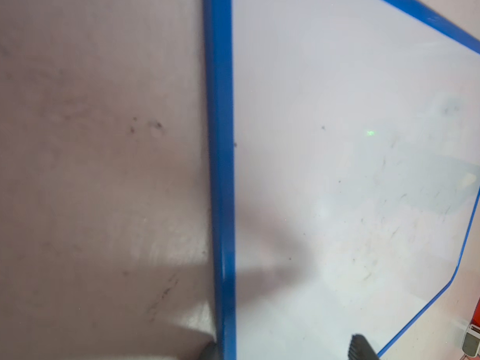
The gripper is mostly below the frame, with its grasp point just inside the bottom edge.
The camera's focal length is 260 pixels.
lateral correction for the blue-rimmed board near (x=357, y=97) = 32 millimeters to the right.
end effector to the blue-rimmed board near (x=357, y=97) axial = 48 millimeters.
